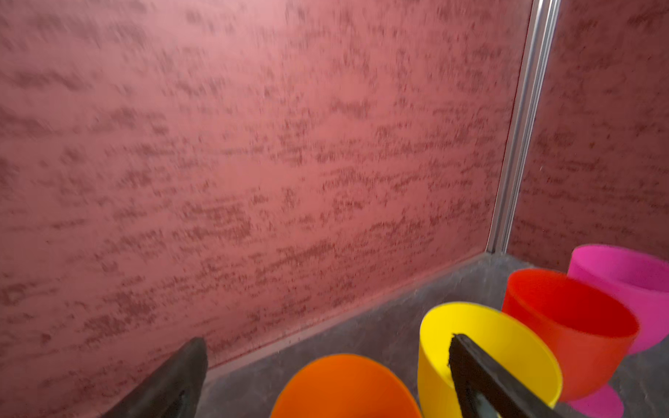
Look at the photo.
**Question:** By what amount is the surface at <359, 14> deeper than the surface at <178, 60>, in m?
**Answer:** ~0.080 metres

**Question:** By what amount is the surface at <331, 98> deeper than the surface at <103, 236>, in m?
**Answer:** ~0.082 metres

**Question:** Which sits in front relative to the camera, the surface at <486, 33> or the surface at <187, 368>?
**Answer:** the surface at <187, 368>

